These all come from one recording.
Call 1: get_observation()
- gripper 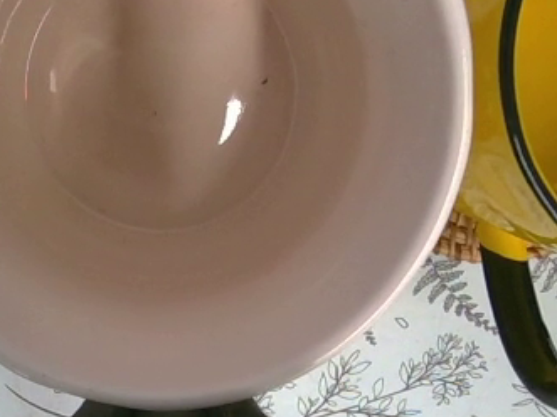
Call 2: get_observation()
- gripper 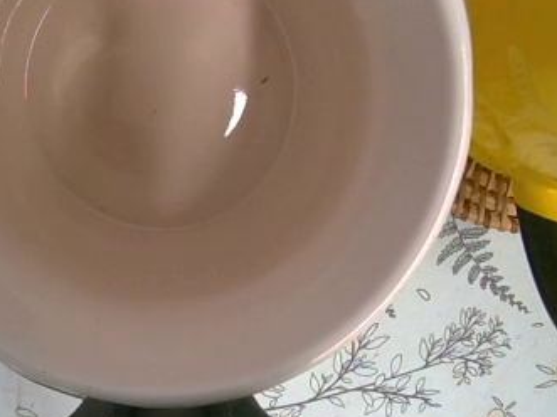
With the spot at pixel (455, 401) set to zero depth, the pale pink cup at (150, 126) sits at -90 millimeters.
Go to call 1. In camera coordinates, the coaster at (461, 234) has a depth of 214 millimeters.
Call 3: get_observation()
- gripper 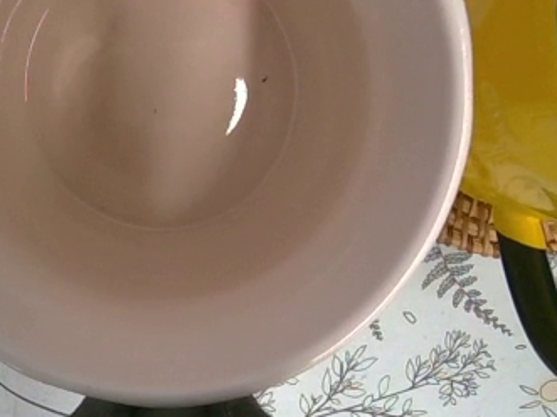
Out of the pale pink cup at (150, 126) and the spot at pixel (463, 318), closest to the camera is the pale pink cup at (150, 126).
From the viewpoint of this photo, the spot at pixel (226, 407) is 104 millimeters away.
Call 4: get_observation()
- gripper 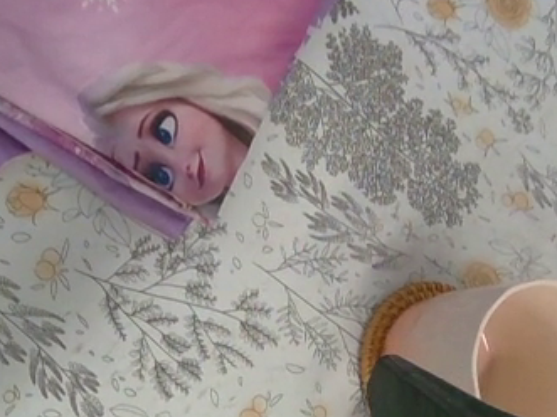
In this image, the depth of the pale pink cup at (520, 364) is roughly 391 millimeters.
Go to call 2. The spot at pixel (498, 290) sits 213 millimeters from the camera.
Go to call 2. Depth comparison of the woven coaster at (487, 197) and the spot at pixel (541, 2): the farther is the woven coaster at (487, 197).
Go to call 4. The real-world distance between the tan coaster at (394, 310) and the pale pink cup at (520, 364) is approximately 77 millimeters.
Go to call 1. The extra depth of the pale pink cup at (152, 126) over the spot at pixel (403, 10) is 26 millimeters.
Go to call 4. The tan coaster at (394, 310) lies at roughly 397 millimeters from the camera.
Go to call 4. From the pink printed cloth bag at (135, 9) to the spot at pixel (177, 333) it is 174 millimeters.
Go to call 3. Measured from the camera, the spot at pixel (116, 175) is 125 millimeters away.
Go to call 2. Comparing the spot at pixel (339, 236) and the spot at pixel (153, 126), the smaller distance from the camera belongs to the spot at pixel (339, 236).
